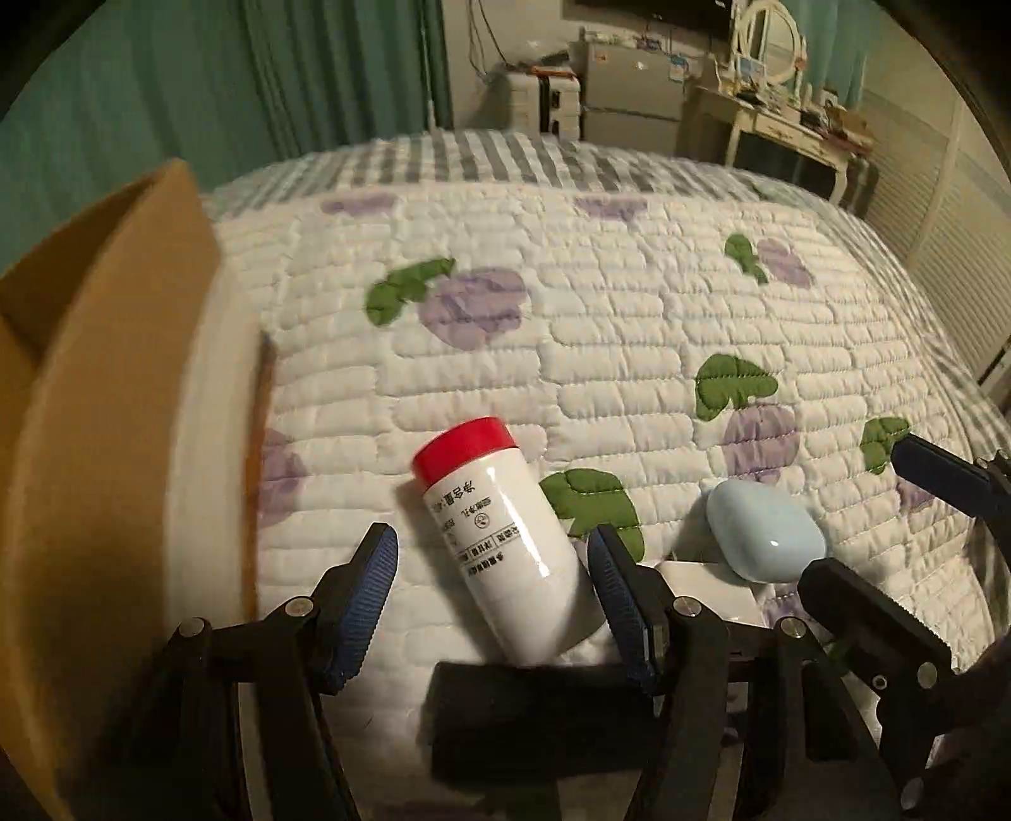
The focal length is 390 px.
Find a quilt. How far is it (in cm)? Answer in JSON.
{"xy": [569, 354], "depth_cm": 15.1}
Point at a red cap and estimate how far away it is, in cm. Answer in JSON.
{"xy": [466, 448], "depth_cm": 11.4}
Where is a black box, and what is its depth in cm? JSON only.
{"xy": [538, 714], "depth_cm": 9.8}
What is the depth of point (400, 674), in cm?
10.9
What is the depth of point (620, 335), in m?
0.154
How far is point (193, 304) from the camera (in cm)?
8.9
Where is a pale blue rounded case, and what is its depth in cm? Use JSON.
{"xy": [765, 537], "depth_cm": 10.1}
